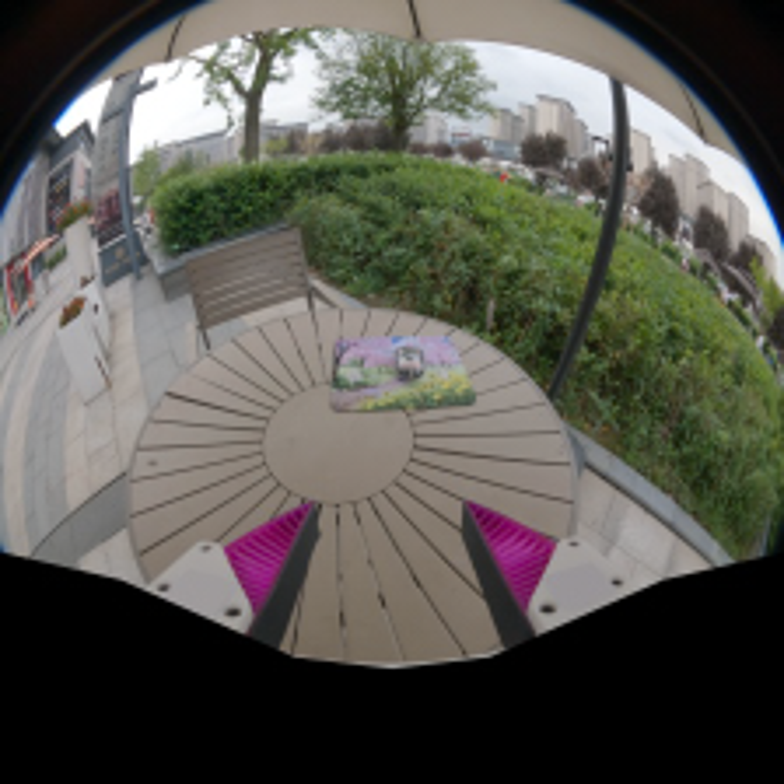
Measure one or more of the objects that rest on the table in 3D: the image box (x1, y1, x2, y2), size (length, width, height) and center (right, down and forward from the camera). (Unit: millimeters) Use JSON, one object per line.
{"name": "colorful picture placemat", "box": [332, 336, 476, 413], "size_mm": [263, 199, 24], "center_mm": [19, -49, 612]}

